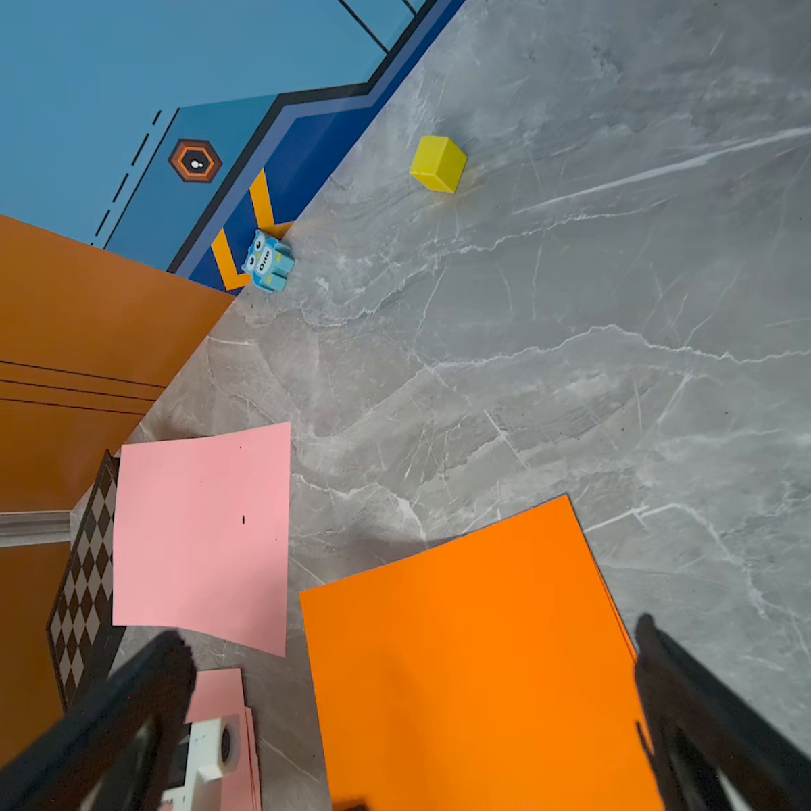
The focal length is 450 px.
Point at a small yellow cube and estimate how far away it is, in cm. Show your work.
Position in the image: (440, 159)
Endpoints: (415, 155), (462, 172)
Apparent size = sqrt((462 - 415)**2 + (172 - 155)**2) = 50 px
Real size ~ 3.9 cm
Distance from the camera = focal length * real size / apparent size = 450 * 3.9 / 50 = 35.1 cm
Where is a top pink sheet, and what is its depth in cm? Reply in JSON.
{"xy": [201, 513], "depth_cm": 55.9}
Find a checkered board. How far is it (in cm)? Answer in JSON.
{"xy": [84, 637], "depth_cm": 63.6}
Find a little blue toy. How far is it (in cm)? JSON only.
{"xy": [269, 263], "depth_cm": 50.3}
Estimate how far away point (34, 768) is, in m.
0.062
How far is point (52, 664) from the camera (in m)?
0.762
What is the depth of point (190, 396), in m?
0.616
